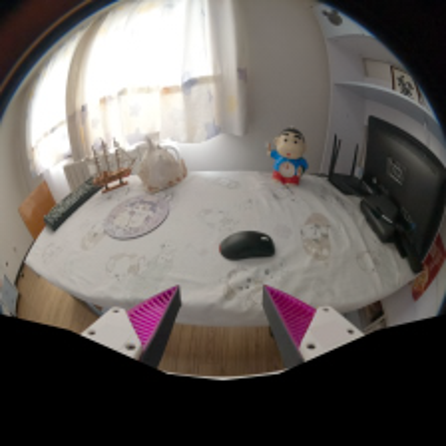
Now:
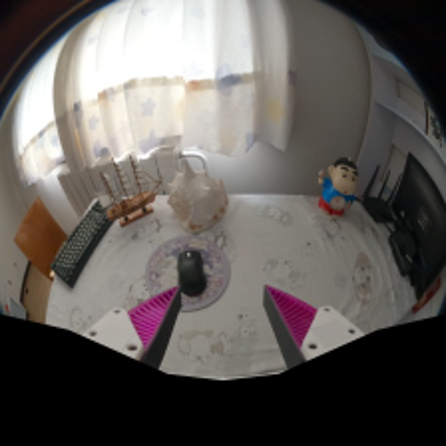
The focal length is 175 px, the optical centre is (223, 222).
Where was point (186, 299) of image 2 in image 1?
[126, 231]
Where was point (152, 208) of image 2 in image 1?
[127, 181]
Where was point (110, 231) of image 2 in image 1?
[93, 197]
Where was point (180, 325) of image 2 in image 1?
[114, 249]
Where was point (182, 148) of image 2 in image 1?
[159, 141]
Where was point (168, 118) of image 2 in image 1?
[150, 118]
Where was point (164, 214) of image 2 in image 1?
[135, 184]
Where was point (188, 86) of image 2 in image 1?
[161, 91]
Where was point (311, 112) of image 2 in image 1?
[268, 102]
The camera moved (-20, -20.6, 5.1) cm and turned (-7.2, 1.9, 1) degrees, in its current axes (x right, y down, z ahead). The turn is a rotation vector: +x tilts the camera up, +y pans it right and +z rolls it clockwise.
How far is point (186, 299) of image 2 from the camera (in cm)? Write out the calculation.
In image 1: (126, 231)
Lens distortion: too large to triangulate
Depth by eye ≈ 37.9 cm
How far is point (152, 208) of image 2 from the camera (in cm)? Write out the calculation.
In image 1: (127, 181)
Lens distortion: too large to triangulate
Depth by eye ≈ 59.5 cm
